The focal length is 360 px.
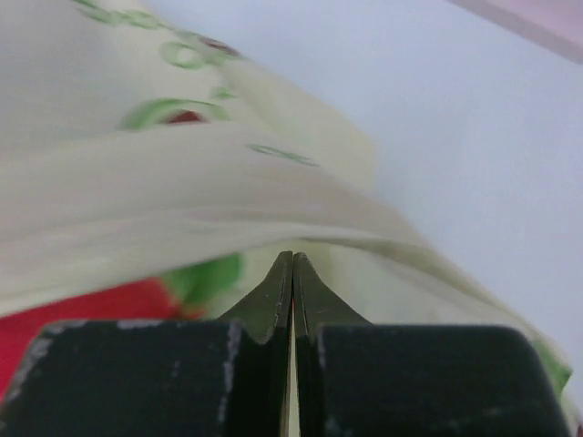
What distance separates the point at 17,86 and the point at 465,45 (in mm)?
310

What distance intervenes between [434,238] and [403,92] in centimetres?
10.9

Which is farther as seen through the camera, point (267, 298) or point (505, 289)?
point (505, 289)

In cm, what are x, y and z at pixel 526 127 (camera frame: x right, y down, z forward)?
(16.5, -6.7, 25.2)

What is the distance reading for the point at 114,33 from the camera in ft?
0.769

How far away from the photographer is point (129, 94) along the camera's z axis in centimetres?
22.5

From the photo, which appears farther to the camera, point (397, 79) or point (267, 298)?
point (397, 79)

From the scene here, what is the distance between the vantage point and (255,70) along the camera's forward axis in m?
0.247

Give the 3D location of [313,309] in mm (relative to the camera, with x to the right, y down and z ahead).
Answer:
(4, 22, 87)

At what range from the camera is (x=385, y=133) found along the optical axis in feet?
0.810

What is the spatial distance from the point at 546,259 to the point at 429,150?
10.2 cm

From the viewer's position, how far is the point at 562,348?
212 mm

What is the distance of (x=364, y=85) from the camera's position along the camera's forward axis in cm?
25.6

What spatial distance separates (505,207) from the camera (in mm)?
236

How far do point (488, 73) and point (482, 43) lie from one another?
0.088ft

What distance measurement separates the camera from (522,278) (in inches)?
8.77

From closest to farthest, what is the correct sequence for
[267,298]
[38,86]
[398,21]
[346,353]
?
[346,353] → [267,298] → [38,86] → [398,21]
